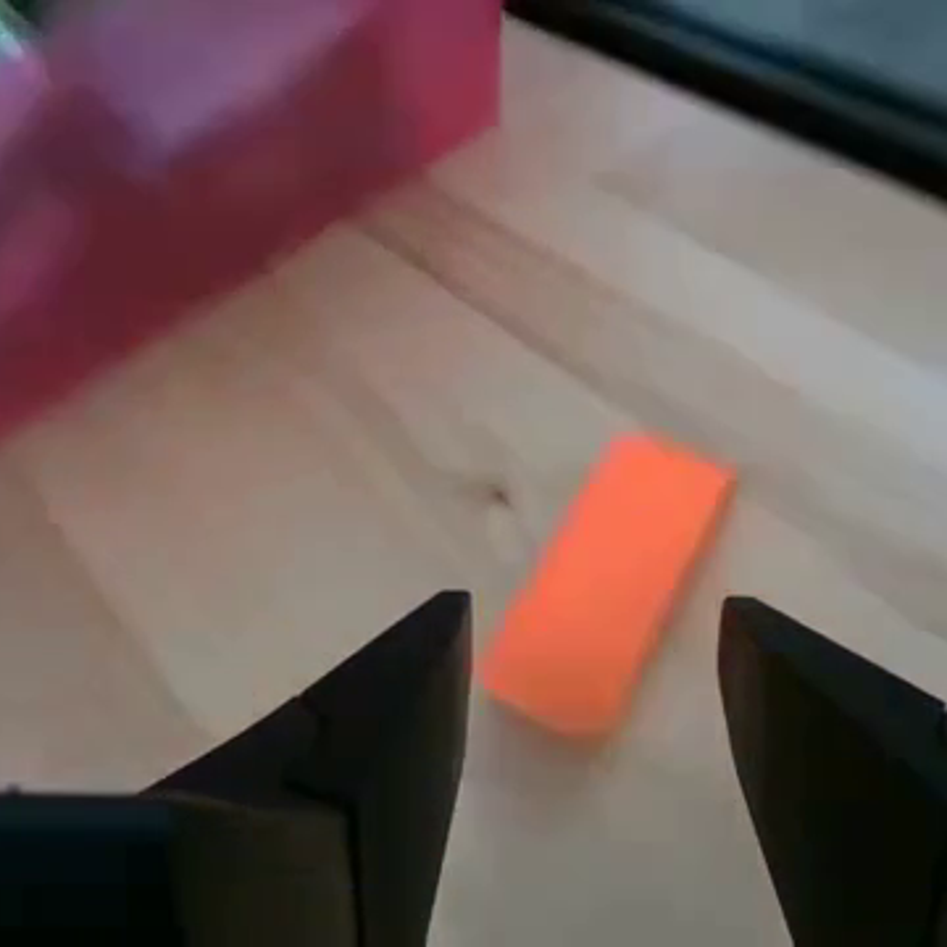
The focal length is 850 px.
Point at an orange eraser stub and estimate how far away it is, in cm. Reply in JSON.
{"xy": [577, 632], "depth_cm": 13.1}
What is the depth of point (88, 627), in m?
0.156
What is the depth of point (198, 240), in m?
0.188
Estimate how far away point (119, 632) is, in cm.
15.5
